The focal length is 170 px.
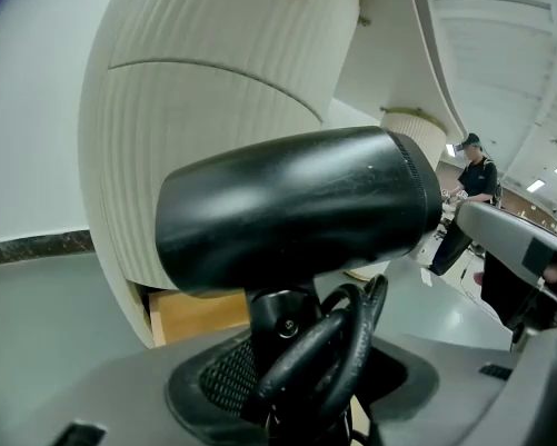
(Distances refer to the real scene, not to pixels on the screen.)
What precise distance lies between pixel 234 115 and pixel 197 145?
38 mm

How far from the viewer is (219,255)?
0.072 m

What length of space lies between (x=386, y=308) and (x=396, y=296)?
0.437ft

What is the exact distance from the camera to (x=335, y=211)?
6.5 centimetres

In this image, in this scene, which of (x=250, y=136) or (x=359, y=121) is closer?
(x=250, y=136)

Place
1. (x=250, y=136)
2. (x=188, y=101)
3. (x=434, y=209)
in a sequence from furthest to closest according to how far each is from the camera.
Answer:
(x=250, y=136) > (x=188, y=101) > (x=434, y=209)

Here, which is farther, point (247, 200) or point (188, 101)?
point (188, 101)

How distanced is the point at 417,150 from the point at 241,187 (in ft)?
0.292

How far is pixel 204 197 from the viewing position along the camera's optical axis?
0.073m

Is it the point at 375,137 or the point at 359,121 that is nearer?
the point at 375,137

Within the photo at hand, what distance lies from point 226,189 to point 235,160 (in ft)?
0.053

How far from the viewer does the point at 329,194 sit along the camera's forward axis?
0.065 meters

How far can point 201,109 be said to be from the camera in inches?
4.50

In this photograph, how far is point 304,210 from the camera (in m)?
0.067

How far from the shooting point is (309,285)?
8.1 centimetres

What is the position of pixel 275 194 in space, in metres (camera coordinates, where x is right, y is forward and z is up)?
(-0.001, 0.068, 0.012)

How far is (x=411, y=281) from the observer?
742 mm

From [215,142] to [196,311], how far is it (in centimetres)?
29.6

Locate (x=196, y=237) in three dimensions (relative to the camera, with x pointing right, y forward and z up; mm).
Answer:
(-36, 71, -6)

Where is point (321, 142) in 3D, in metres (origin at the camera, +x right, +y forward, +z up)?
(0.019, 0.072, 0.037)

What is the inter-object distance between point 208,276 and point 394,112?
2.495 feet

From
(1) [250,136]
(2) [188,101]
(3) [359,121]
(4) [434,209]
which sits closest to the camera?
(4) [434,209]

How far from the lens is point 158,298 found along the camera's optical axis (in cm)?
22.9
